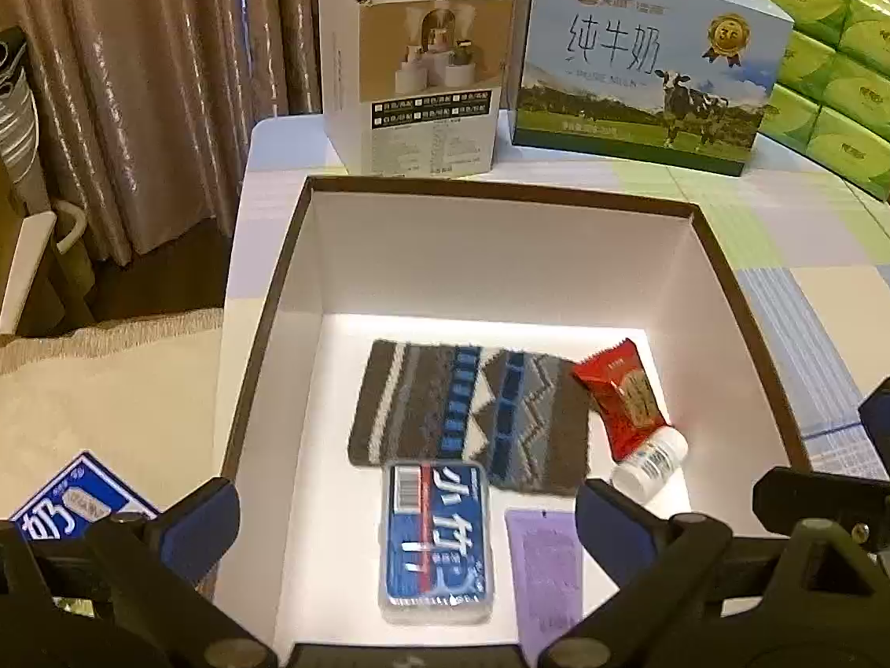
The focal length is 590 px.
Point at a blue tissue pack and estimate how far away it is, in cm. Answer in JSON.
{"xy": [436, 552], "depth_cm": 27.3}
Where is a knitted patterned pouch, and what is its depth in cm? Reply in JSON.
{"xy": [464, 418], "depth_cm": 33.1}
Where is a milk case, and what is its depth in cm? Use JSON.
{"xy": [645, 57], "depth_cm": 48.1}
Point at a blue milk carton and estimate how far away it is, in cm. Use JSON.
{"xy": [71, 513], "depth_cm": 47.8}
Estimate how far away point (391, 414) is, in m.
0.34
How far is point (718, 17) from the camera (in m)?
0.44
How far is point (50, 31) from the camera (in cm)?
95.4
